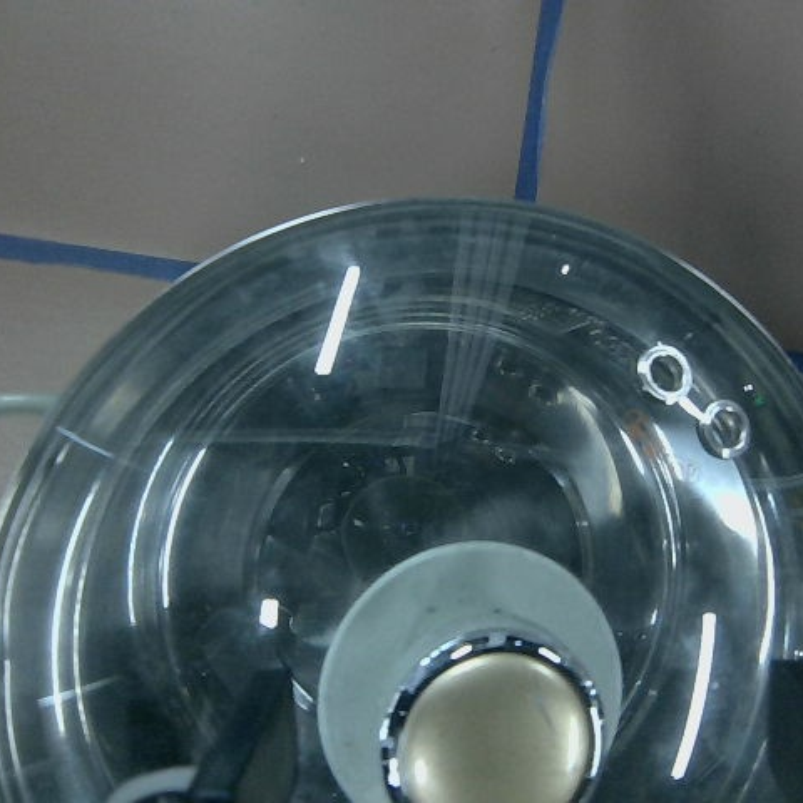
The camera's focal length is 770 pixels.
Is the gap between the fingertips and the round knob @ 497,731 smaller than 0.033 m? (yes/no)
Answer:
yes
